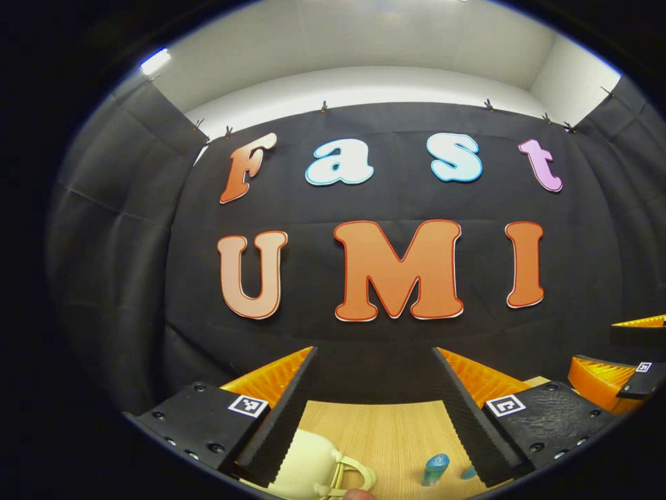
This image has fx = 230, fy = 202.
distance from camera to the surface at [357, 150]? 74.2 cm
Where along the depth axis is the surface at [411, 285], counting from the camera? 61.8 cm
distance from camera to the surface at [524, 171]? 56.9 cm
